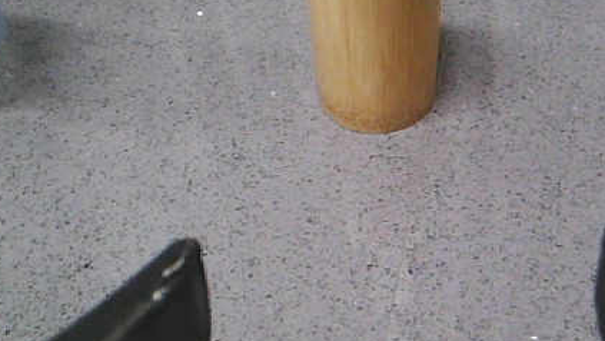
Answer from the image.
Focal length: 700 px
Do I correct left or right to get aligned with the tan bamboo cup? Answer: I'd say left.
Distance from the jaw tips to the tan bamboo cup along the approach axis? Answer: It's 26.8 centimetres.
